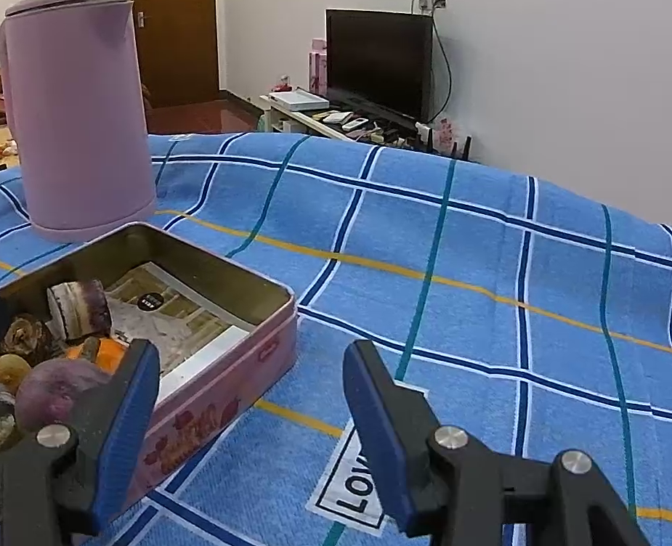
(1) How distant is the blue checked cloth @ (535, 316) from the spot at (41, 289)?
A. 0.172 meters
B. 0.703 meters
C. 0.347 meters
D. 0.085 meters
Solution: C. 0.347 meters
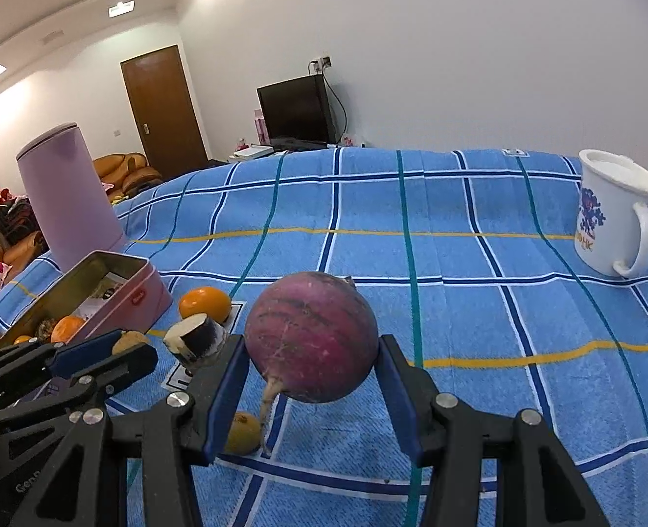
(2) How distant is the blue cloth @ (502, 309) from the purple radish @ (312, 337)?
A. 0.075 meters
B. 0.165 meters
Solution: B. 0.165 meters
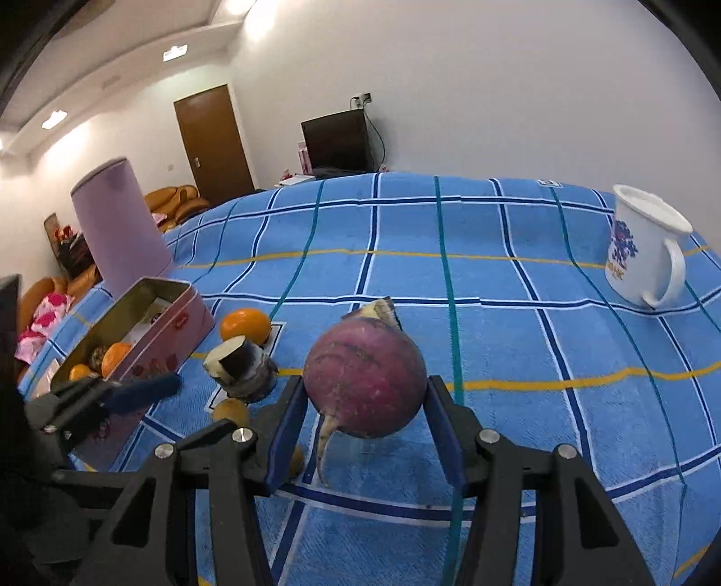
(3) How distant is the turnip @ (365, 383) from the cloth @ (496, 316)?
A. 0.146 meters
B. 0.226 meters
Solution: A. 0.146 meters
